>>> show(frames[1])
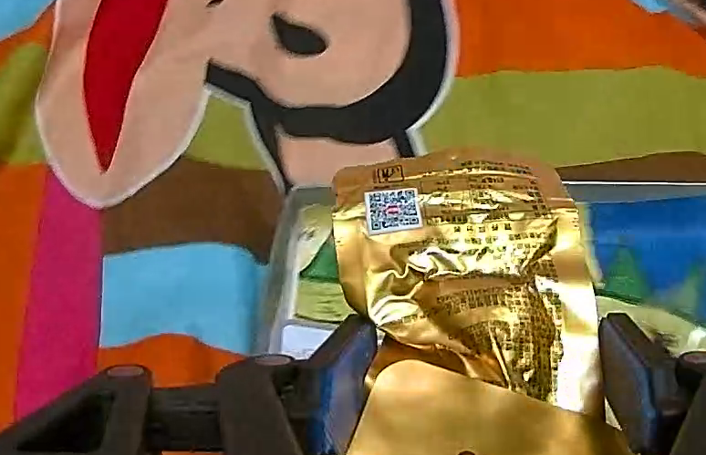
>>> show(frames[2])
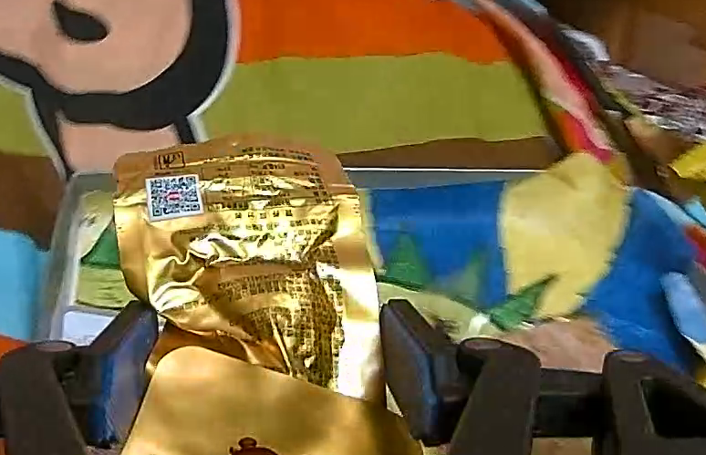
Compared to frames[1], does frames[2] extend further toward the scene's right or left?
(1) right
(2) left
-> (1)
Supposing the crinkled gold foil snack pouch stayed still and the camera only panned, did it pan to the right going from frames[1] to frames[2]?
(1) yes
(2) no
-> (1)
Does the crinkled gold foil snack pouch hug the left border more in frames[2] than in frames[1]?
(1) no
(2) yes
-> (2)
